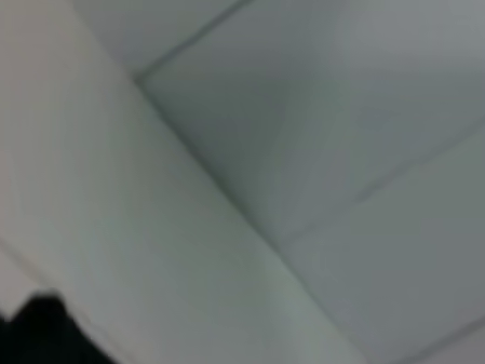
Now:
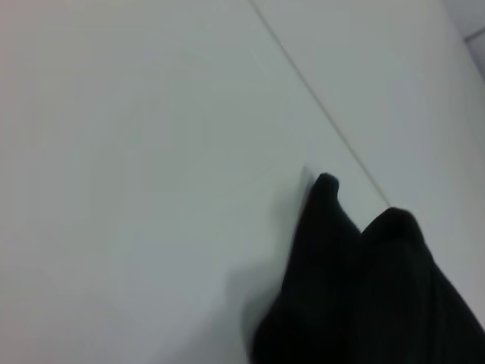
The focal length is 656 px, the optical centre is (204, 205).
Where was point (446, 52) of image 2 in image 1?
[109, 88]
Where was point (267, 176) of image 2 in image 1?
out of view
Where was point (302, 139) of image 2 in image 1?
out of view
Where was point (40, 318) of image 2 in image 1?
out of view
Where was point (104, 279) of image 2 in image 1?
out of view
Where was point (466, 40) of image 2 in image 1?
[135, 77]
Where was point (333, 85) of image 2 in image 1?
out of view
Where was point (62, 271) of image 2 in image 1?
out of view
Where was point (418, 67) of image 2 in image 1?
[66, 103]
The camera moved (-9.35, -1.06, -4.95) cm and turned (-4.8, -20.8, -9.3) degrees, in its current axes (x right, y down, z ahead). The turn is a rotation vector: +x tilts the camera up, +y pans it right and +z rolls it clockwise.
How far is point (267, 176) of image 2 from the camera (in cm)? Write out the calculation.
Same point in image 1: out of view, so can't triangulate
Depth by eye ≈ 31.4 cm
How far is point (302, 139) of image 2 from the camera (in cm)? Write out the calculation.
Same point in image 1: out of view, so can't triangulate
Depth by eye ≈ 36.3 cm
